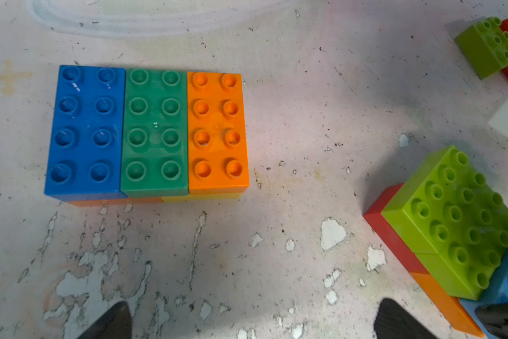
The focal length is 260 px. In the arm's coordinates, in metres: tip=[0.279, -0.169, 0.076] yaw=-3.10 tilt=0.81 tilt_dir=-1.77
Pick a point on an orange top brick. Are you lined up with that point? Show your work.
Orange top brick: at (217, 136)
Going straight down, the gripper lands at: (228, 280)
Offset right in the picture ≈ -0.013 m
Offset up in the picture ≈ 0.072 m
Picture right, in the arm's axes = (cos(yaw), sin(yaw)) = (cos(-3.10), sin(-3.10)) = (-0.999, -0.042)
Picture up, in the arm's axes = (-sin(yaw), cos(yaw)) = (0.042, -0.999)
Move = offset right × picture right + offset up × picture up = -0.013 × (-0.999, -0.042) + 0.072 × (0.042, -0.999) = (0.016, -0.071) m
Goal = tip + move = (0.279, -0.169) + (0.016, -0.071) = (0.295, -0.240) m
Length of the move = √(0.016² + (-0.071)²) = 0.073 m
Lined up (within 0.02 m)? 0.073 ≥ 0.02, so no
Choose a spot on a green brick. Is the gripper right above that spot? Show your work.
Green brick: at (450, 218)
Going straight down, the gripper lands at: (228, 280)
Offset right in the picture ≈ 0.120 m
Offset up in the picture ≈ 0.031 m
Picture right, in the arm's axes = (cos(yaw), sin(yaw)) = (cos(-3.10), sin(-3.10)) = (-0.999, -0.042)
Picture up, in the arm's axes = (-sin(yaw), cos(yaw)) = (0.042, -0.999)
Move = offset right × picture right + offset up × picture up = 0.120 × (-0.999, -0.042) + 0.031 × (0.042, -0.999) = (-0.119, -0.036) m
Goal = tip + move = (0.279, -0.169) + (-0.119, -0.036) = (0.160, -0.205) m
Length of the move = √((-0.119)² + (-0.036)²) = 0.124 m
Lined up (within 0.02 m)? 0.124 ≥ 0.02, so no
